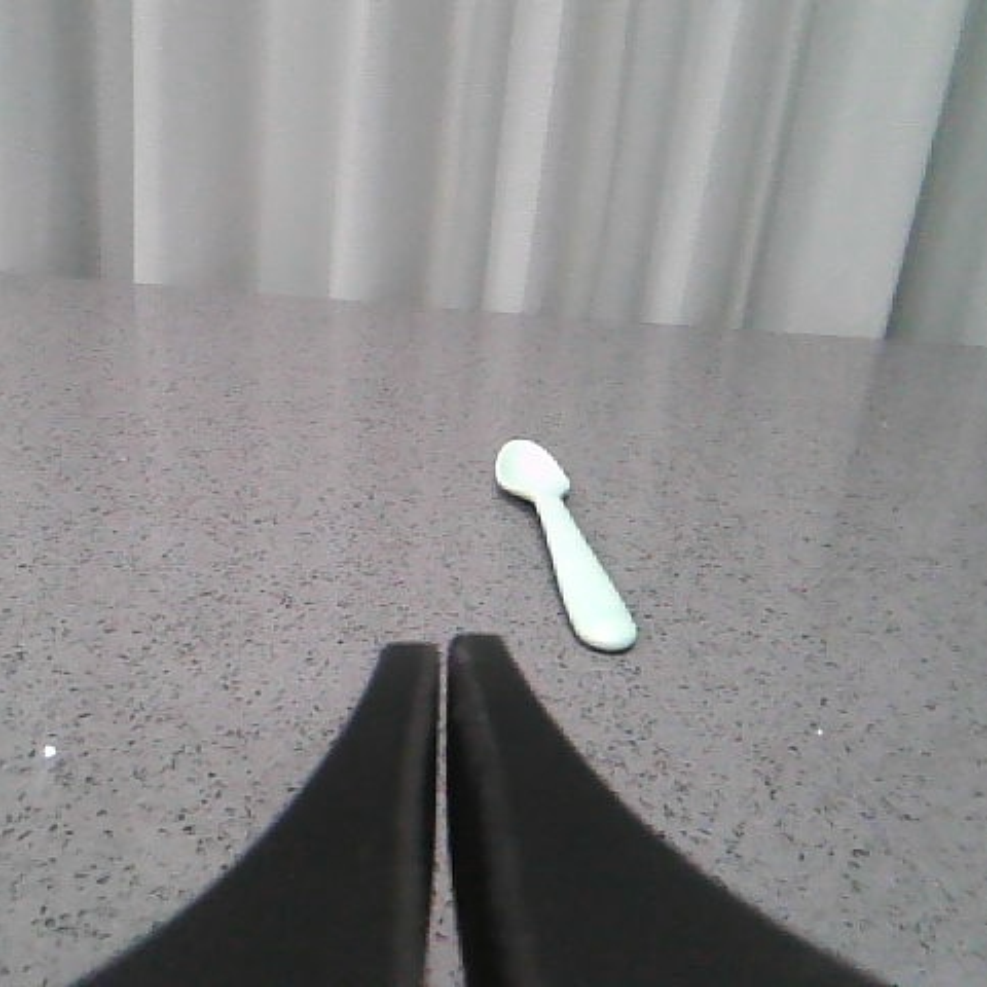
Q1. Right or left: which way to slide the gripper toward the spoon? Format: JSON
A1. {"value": "right"}

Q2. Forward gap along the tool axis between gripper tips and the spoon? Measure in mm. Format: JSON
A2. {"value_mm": 320}

